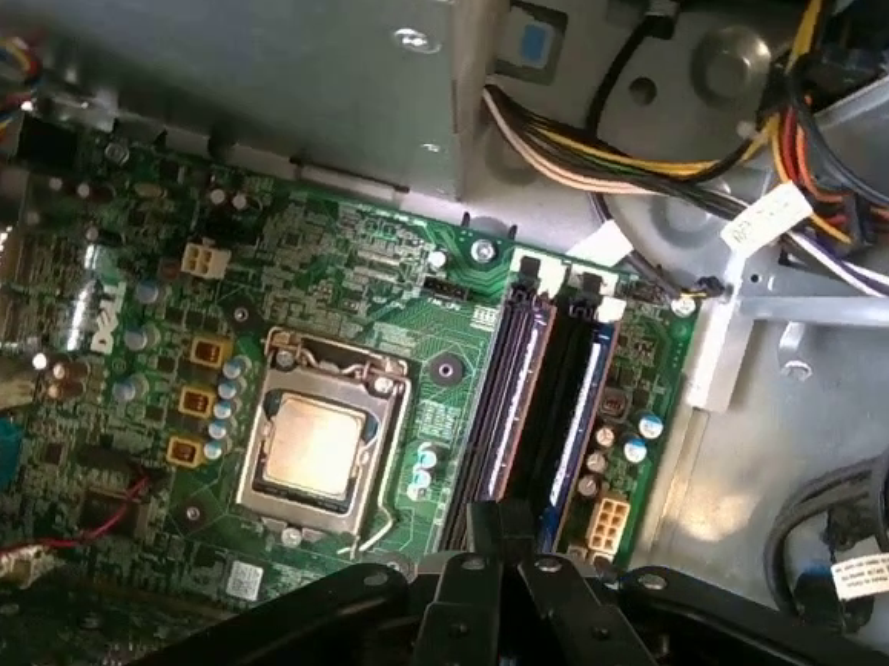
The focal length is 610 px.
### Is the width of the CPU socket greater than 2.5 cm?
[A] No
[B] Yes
[B]

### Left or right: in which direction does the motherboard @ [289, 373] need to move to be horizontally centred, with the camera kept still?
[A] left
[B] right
[B]

